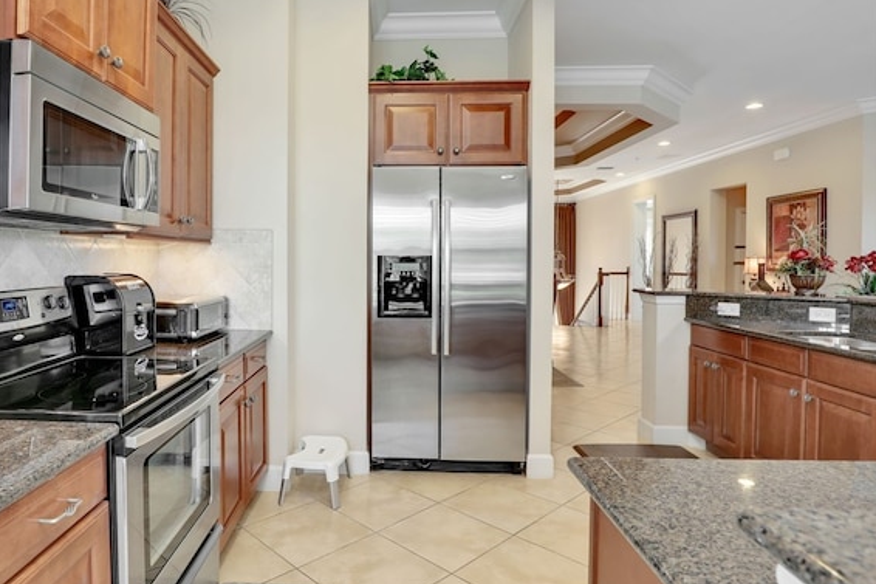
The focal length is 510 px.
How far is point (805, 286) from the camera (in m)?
3.137
